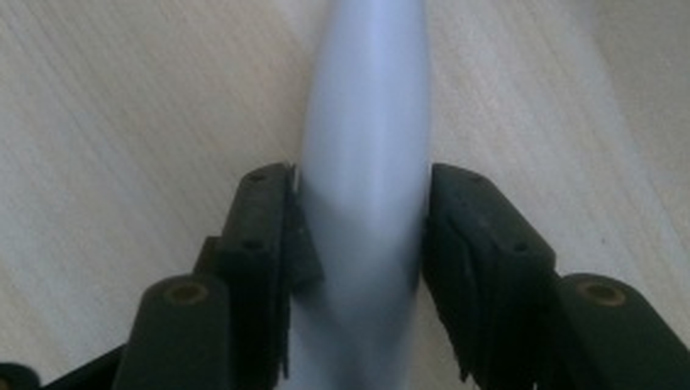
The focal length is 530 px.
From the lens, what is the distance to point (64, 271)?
4.54 inches

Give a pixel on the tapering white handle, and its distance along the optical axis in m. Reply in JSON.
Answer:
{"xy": [369, 86], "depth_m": 0.083}

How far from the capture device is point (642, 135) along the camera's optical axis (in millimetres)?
120

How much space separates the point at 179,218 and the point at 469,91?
0.228ft

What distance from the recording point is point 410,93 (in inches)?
3.33

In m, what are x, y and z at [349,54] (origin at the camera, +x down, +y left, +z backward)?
(-0.022, -0.001, -0.083)

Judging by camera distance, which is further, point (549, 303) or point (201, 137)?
point (201, 137)

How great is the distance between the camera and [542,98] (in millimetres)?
117

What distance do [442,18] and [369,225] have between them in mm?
55

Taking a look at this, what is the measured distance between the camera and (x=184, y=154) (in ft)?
0.374

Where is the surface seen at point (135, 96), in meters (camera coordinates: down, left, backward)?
(-0.022, 0.046, -0.112)

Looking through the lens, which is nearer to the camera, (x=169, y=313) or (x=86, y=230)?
(x=169, y=313)

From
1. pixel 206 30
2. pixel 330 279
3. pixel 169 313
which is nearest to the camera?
pixel 169 313

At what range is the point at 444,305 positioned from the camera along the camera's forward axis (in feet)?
0.286

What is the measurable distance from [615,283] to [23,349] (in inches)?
4.70

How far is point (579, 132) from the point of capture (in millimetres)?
119

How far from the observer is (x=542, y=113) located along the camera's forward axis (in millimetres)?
118

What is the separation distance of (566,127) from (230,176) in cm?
7.4
